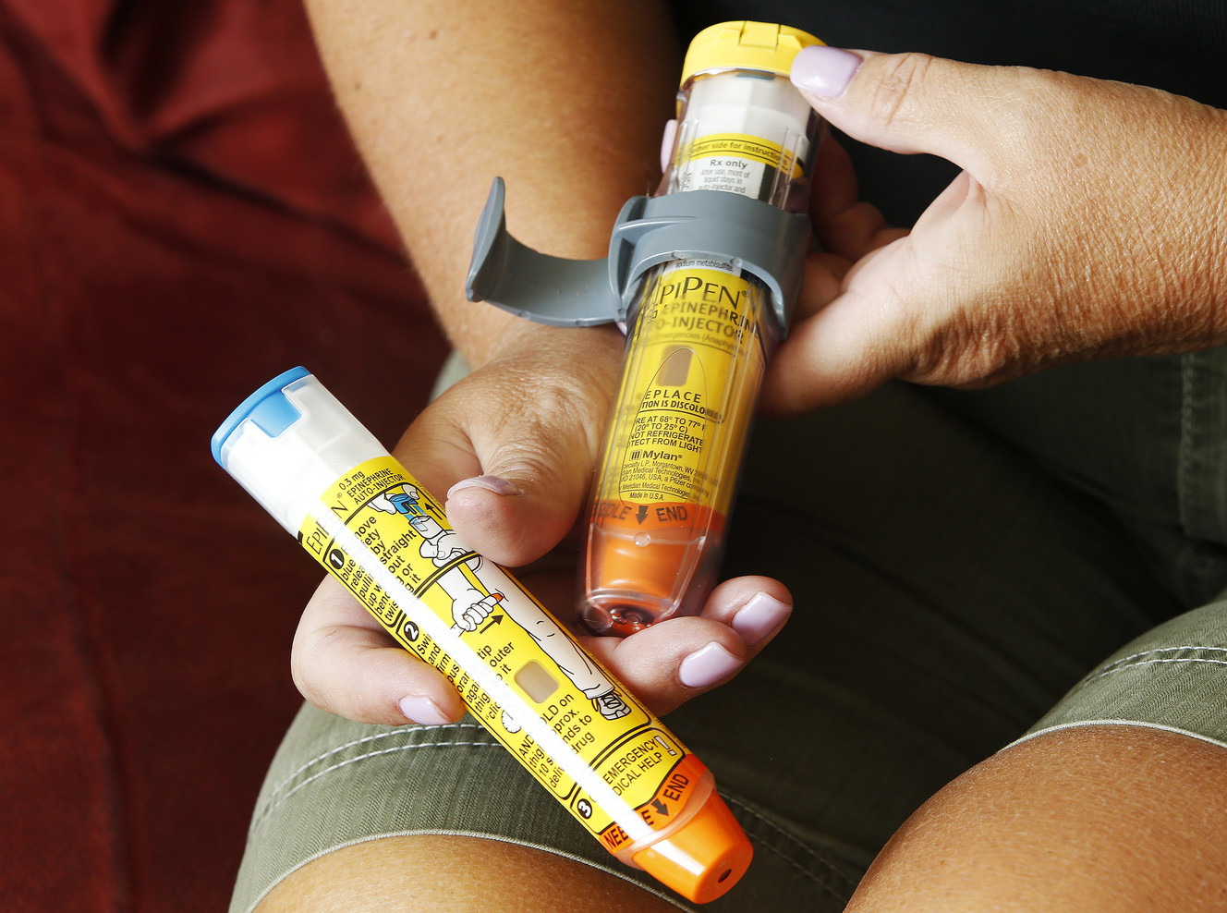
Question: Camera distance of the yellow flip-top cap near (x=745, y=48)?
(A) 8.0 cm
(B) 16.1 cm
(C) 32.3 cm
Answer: (C) 32.3 cm

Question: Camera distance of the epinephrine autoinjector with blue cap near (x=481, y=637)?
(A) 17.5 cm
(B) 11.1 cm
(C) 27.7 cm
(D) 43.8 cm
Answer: (C) 27.7 cm

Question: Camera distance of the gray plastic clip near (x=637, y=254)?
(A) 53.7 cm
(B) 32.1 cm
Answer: (B) 32.1 cm

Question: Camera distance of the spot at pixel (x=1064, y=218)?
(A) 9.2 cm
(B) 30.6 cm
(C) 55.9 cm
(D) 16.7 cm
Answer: (B) 30.6 cm

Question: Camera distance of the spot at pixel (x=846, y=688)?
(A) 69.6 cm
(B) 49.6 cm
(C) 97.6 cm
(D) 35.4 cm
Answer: (D) 35.4 cm

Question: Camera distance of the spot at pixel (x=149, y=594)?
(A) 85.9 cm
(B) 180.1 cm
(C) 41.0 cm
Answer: (C) 41.0 cm

